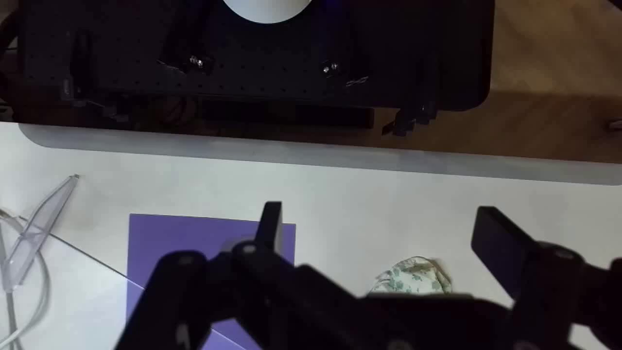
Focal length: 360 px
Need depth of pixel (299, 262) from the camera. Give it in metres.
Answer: 0.558 m
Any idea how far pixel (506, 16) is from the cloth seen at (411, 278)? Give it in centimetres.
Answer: 138.3 cm
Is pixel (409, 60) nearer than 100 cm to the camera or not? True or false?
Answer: true
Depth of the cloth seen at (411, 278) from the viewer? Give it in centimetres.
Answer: 53.0 cm
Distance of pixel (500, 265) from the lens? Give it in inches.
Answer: 5.5 in
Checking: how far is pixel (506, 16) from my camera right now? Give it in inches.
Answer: 57.2 in
